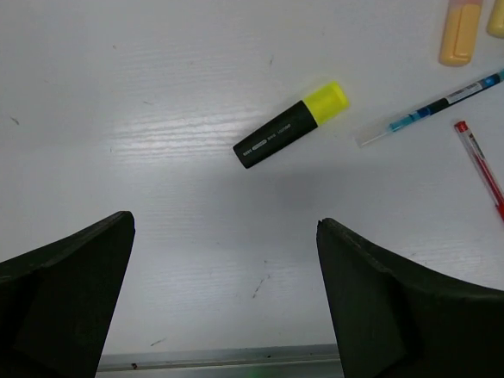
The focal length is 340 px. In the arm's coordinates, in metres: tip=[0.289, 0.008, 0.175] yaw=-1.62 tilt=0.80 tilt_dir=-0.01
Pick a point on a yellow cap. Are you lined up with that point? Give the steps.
Yellow cap: at (326, 102)
Going straight down, the gripper lands at: (237, 187)
Offset right in the image ≈ 0.075 m
Offset up in the image ≈ 0.075 m
Image right, in the arm's axes = (cos(yaw), sin(yaw)) = (cos(-1.62), sin(-1.62)) = (-0.049, -0.999)
Image up, in the arm's axes = (-sin(yaw), cos(yaw)) = (0.999, -0.049)
Move = offset right * image right + offset up * image up = 0.075 * (-0.049, -0.999) + 0.075 * (0.999, -0.049) = (0.071, -0.079) m
New position = tip + move = (0.289, 0.008) + (0.071, -0.079) = (0.360, -0.071) m
Length of the move = sqrt(0.071^2 + (-0.079)^2) = 0.106 m
Lined up (within 0.02 m)? 0.106 >= 0.02, so no
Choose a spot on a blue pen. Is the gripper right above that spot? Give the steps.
Blue pen: at (401, 120)
Going straight down, the gripper lands at: (237, 187)
Offset right in the image ≈ 0.143 m
Offset up in the image ≈ 0.061 m
Image right, in the arm's axes = (cos(yaw), sin(yaw)) = (cos(-1.62), sin(-1.62)) = (-0.049, -0.999)
Image up, in the arm's axes = (-sin(yaw), cos(yaw)) = (0.999, -0.049)
Move = offset right * image right + offset up * image up = 0.143 * (-0.049, -0.999) + 0.061 * (0.999, -0.049) = (0.054, -0.146) m
New position = tip + move = (0.289, 0.008) + (0.054, -0.146) = (0.343, -0.138) m
Length of the move = sqrt(0.054^2 + (-0.146)^2) = 0.156 m
Lined up (within 0.02 m)? 0.156 >= 0.02, so no
